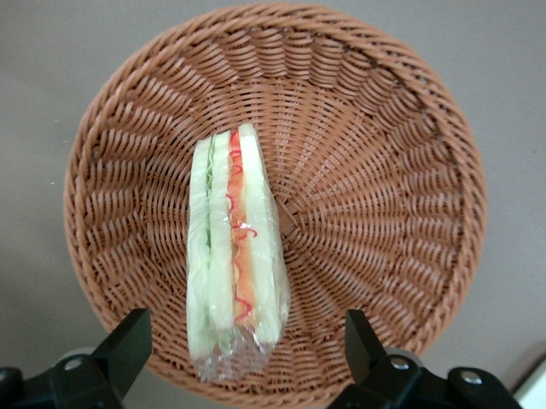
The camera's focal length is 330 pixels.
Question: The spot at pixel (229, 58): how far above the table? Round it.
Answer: roughly 4 centimeters

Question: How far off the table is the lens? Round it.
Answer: roughly 28 centimeters

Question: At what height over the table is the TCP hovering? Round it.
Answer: roughly 13 centimeters

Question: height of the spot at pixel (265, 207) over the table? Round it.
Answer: roughly 8 centimeters

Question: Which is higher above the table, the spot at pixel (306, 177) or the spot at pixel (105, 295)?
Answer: the spot at pixel (105, 295)

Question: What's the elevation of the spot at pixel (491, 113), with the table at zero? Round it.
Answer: roughly 0 centimeters

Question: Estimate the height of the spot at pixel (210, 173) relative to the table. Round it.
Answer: roughly 6 centimeters

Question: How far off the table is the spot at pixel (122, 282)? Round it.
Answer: roughly 4 centimeters

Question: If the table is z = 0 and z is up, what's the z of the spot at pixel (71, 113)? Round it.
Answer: roughly 0 centimeters

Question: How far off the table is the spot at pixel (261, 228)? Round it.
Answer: roughly 9 centimeters

